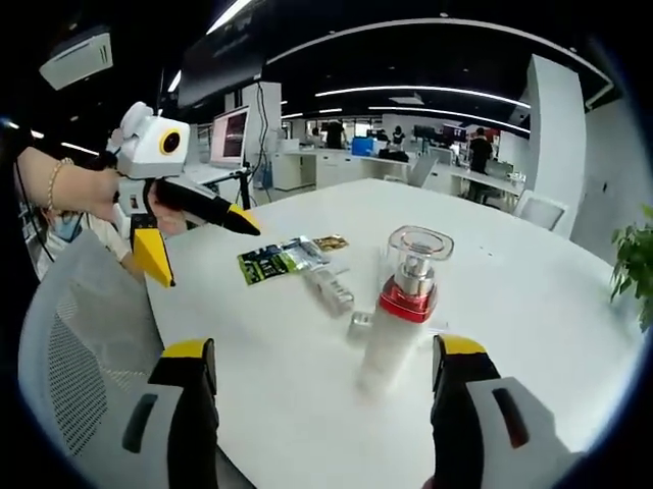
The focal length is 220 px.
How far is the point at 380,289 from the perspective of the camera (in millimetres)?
333

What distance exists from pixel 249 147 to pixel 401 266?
15.142 feet

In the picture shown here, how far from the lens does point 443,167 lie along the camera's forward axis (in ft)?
7.397

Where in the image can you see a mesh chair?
[71,357]

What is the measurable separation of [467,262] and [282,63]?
189.66 inches

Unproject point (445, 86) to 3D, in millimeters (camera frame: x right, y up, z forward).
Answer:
(2587, 3384, 3075)

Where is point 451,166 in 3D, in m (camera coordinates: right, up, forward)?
(1.852, 1.142, 2.571)

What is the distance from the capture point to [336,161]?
9.238ft

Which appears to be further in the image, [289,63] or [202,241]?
[289,63]

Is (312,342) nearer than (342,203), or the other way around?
(312,342)

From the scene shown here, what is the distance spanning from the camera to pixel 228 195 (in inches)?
78.60

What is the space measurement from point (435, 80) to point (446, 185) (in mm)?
3106

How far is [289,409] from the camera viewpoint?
0.544 ft

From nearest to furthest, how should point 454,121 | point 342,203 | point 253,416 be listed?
point 253,416 → point 342,203 → point 454,121

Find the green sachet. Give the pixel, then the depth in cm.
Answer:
[272, 260], 41.1 cm

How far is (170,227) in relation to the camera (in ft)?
0.684

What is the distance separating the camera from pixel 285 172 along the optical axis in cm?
368.9

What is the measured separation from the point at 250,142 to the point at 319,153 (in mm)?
1900

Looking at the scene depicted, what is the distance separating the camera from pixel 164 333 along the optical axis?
23.2cm
